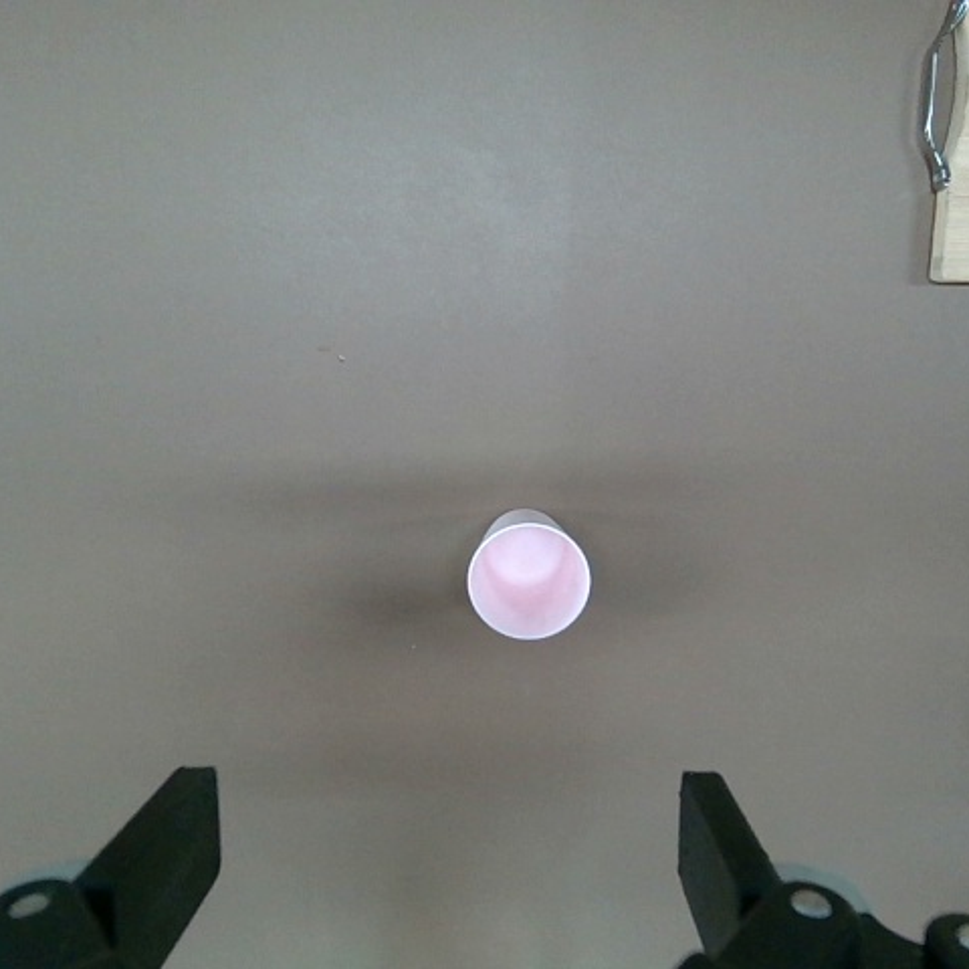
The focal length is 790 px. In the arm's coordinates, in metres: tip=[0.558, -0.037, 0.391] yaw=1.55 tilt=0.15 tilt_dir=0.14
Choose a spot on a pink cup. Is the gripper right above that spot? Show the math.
Pink cup: at (529, 574)
Going straight down, the gripper lands at: (472, 446)
Offset right in the picture: about 0.039 m
Offset up in the picture: about -0.092 m
Picture right, in the arm's axes = (cos(yaw), sin(yaw)) = (cos(1.55), sin(1.55)) = (0.021, 1.000)
Picture up, in the arm's axes = (-sin(yaw), cos(yaw)) = (-1.000, 0.021)
Move = offset right * picture right + offset up * picture up = 0.039 * (0.021, 1.000) + (-0.092) * (-1.000, 0.021) = (0.093, 0.037) m
Target = tip + move = (0.558, -0.037) + (0.093, 0.037) = (0.651, 0.000) m
Distance to move = sqrt(0.093^2 + 0.037^2) = 0.100 m
Lined up (within 0.02 m)? 0.100 >= 0.02, so no
